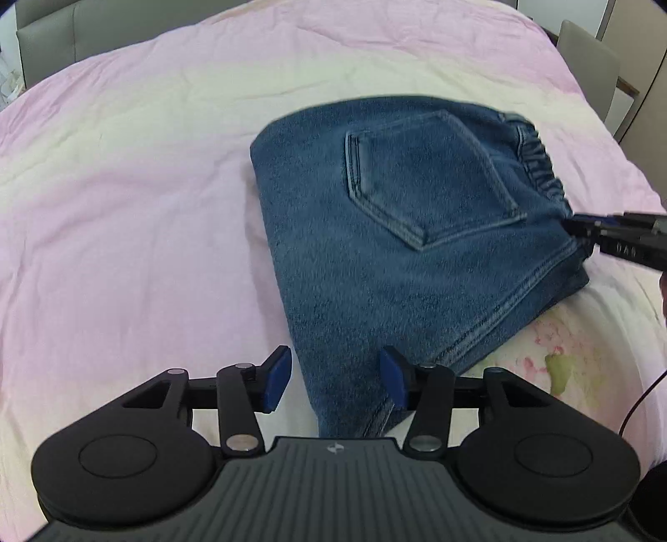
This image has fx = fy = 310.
(1) What depth would a depth sensor at the camera report for the point at column 543, row 353? No need to be exact.
Solution: About 0.22 m
(2) What's the depth to the point at column 394, row 211? No need to be exact.
Solution: About 0.23 m
(3) Pick the nearer of the point at column 287, row 335 and the point at column 476, row 495.
Solution: The point at column 476, row 495
(4) does the camera sit more than 0.4 m from the point at column 115, row 264
Solution: No
(5) I want the one farther from the camera, the point at column 539, row 148 or the point at column 367, row 379.
Solution: The point at column 539, row 148
(6) What is the direct line distance between the point at column 367, row 379 and the point at column 394, row 211? No need to be exact.
Solution: About 0.13 m
